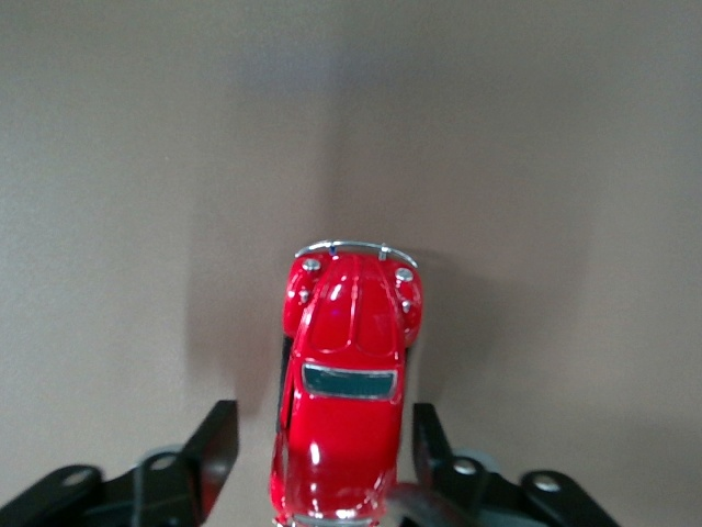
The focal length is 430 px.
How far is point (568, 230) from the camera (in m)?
0.16
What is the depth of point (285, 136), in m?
0.15
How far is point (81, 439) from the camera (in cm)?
15.9
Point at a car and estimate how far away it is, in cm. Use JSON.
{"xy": [352, 306], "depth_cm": 12.8}
